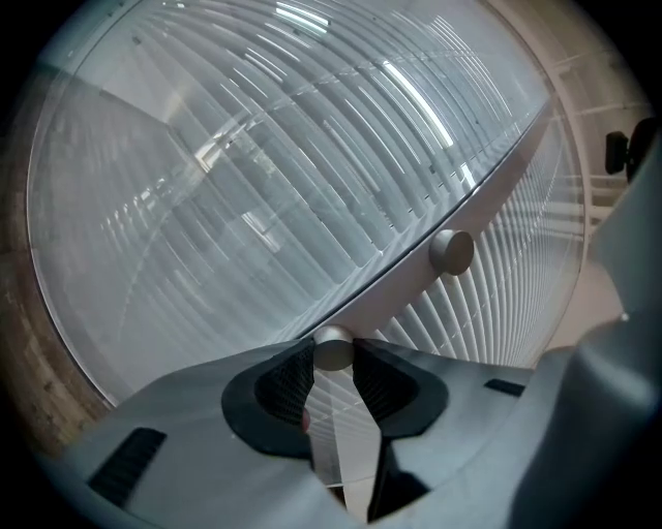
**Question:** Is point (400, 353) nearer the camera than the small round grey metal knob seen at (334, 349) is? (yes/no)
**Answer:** yes

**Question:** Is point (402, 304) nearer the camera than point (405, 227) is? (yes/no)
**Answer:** yes

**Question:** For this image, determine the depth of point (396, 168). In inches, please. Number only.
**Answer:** 4.7

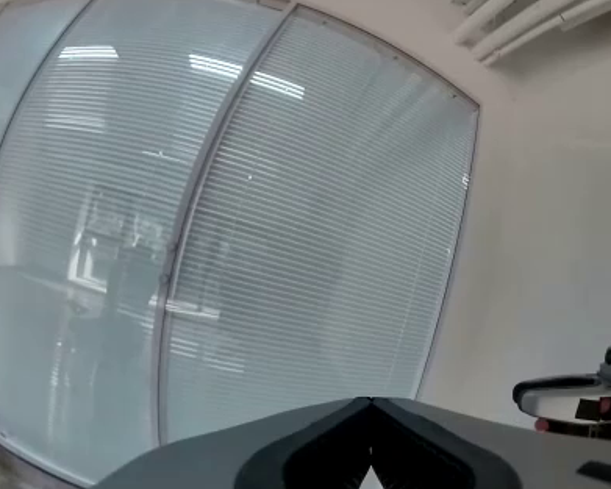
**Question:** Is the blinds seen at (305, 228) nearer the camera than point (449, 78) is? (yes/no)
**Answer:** yes

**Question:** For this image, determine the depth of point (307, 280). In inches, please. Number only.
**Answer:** 35.8

